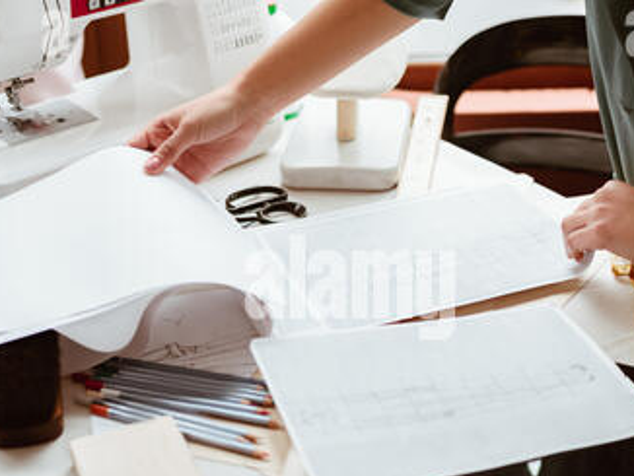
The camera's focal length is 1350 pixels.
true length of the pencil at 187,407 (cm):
16.3
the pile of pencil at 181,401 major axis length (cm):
17.9
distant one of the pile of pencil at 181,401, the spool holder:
spool holder
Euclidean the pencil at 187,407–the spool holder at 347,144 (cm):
49.5
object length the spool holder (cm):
15.1
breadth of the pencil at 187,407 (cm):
0.7
